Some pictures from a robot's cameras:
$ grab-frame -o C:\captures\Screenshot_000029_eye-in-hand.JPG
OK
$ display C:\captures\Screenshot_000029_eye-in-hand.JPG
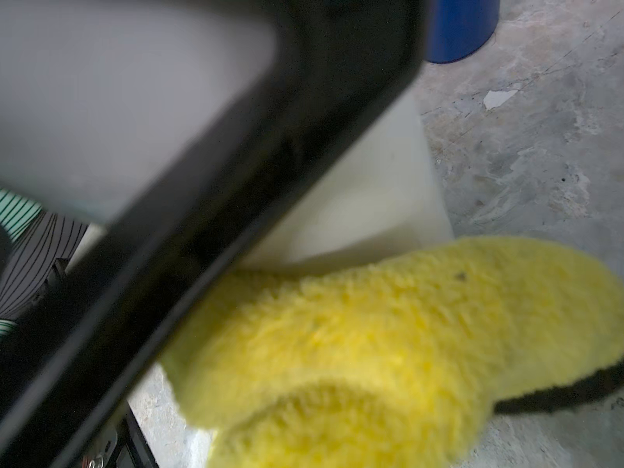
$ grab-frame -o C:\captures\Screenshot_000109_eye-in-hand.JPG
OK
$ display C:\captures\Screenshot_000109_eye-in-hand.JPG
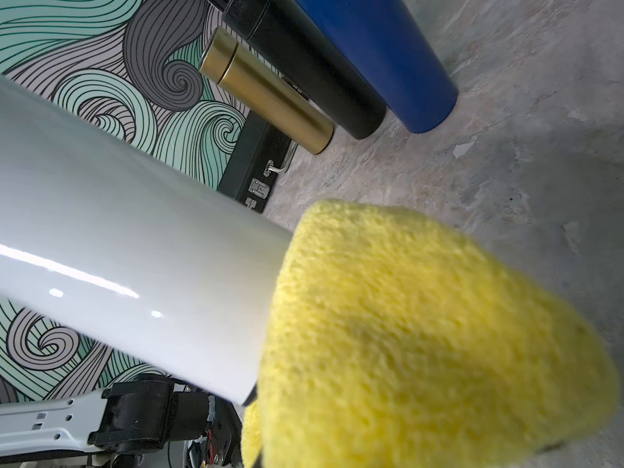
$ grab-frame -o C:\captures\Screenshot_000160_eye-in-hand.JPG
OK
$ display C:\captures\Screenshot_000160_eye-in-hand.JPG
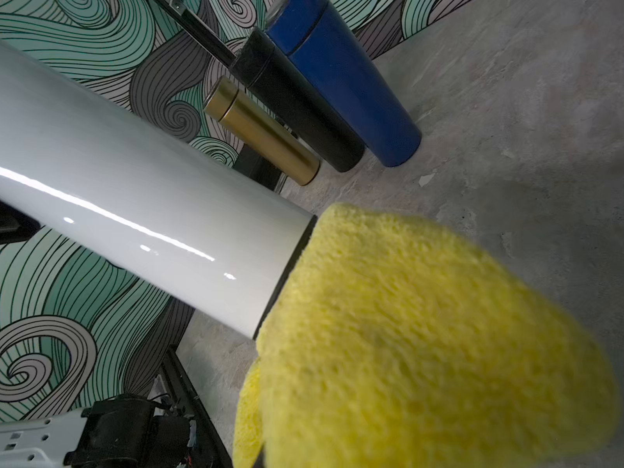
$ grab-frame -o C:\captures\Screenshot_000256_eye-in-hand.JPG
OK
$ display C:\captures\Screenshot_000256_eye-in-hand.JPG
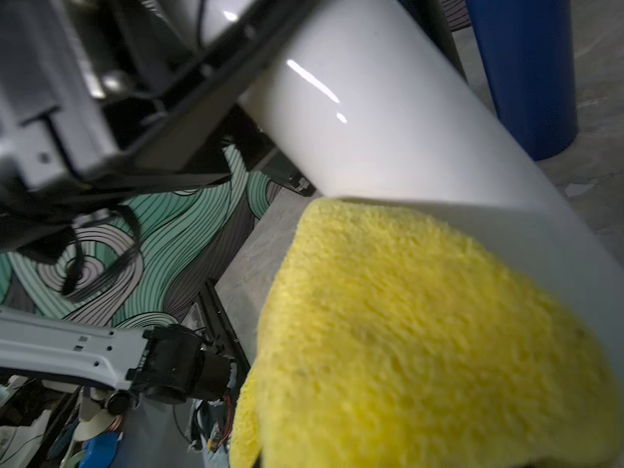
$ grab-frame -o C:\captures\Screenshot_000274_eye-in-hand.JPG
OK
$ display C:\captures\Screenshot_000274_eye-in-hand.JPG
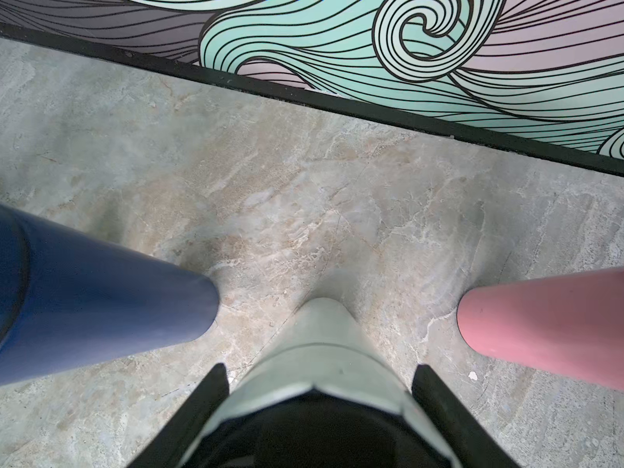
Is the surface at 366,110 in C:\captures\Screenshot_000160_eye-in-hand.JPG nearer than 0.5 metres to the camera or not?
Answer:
yes
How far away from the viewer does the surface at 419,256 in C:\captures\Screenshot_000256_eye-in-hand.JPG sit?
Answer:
The z-distance from the camera to the surface at 419,256 in C:\captures\Screenshot_000256_eye-in-hand.JPG is 0.059 metres.
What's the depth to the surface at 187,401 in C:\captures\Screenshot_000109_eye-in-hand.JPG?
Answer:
The camera's distance to the surface at 187,401 in C:\captures\Screenshot_000109_eye-in-hand.JPG comes out to 0.431 metres.
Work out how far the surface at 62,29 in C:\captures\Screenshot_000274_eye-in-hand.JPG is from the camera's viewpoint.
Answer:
The camera depth at the surface at 62,29 in C:\captures\Screenshot_000274_eye-in-hand.JPG is 0.374 metres.
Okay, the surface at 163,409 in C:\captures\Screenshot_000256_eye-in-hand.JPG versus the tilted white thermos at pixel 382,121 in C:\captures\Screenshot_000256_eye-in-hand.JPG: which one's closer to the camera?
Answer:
Depth-wise, of the surface at 163,409 in C:\captures\Screenshot_000256_eye-in-hand.JPG and the tilted white thermos at pixel 382,121 in C:\captures\Screenshot_000256_eye-in-hand.JPG, the nearer is the tilted white thermos at pixel 382,121 in C:\captures\Screenshot_000256_eye-in-hand.JPG.
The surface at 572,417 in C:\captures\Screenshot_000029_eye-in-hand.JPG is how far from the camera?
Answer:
The camera depth at the surface at 572,417 in C:\captures\Screenshot_000029_eye-in-hand.JPG is 0.133 metres.
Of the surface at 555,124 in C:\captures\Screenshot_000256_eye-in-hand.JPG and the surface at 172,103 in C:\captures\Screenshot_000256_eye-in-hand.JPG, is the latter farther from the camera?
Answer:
no
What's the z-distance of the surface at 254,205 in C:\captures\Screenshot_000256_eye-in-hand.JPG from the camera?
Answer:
The camera depth at the surface at 254,205 in C:\captures\Screenshot_000256_eye-in-hand.JPG is 0.735 metres.
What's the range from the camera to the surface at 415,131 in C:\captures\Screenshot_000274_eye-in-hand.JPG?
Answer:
The camera is separated from the surface at 415,131 in C:\captures\Screenshot_000274_eye-in-hand.JPG by 0.333 metres.
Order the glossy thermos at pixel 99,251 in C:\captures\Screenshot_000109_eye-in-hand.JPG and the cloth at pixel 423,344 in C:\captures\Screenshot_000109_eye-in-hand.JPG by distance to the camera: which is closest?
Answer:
Of the glossy thermos at pixel 99,251 in C:\captures\Screenshot_000109_eye-in-hand.JPG and the cloth at pixel 423,344 in C:\captures\Screenshot_000109_eye-in-hand.JPG, the one in front from the camera's view is the cloth.
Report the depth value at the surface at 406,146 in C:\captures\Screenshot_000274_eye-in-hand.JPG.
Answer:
The estimated depth of the surface at 406,146 in C:\captures\Screenshot_000274_eye-in-hand.JPG from the camera is 0.326 metres.
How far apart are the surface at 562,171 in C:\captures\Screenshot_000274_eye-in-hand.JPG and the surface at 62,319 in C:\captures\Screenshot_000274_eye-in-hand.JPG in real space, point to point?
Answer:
Measured in 3D, the distance from the surface at 562,171 in C:\captures\Screenshot_000274_eye-in-hand.JPG to the surface at 62,319 in C:\captures\Screenshot_000274_eye-in-hand.JPG is 0.475 metres.
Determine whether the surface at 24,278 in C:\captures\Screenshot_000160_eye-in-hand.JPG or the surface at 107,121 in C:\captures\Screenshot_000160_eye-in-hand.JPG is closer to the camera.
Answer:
When the surface at 24,278 in C:\captures\Screenshot_000160_eye-in-hand.JPG and the surface at 107,121 in C:\captures\Screenshot_000160_eye-in-hand.JPG are compared by distance to the camera, the closer is the surface at 107,121 in C:\captures\Screenshot_000160_eye-in-hand.JPG.
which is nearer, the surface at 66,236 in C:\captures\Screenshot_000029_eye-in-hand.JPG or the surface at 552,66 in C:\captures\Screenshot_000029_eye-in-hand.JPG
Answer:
The surface at 66,236 in C:\captures\Screenshot_000029_eye-in-hand.JPG and the surface at 552,66 in C:\captures\Screenshot_000029_eye-in-hand.JPG differ in depth, and the closer of them is the surface at 552,66 in C:\captures\Screenshot_000029_eye-in-hand.JPG.
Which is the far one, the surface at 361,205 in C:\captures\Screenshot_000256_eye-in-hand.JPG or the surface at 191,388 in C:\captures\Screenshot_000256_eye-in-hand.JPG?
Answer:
Of the pair the surface at 361,205 in C:\captures\Screenshot_000256_eye-in-hand.JPG and the surface at 191,388 in C:\captures\Screenshot_000256_eye-in-hand.JPG, the one farther out is the surface at 191,388 in C:\captures\Screenshot_000256_eye-in-hand.JPG.
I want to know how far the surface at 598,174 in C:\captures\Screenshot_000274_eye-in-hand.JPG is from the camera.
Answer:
The depth of the surface at 598,174 in C:\captures\Screenshot_000274_eye-in-hand.JPG is 0.323 metres.
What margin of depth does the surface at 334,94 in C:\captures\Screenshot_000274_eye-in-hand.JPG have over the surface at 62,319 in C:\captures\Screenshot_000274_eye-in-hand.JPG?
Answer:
The depth offset of the surface at 334,94 in C:\captures\Screenshot_000274_eye-in-hand.JPG relative to the surface at 62,319 in C:\captures\Screenshot_000274_eye-in-hand.JPG is 0.263 metres.
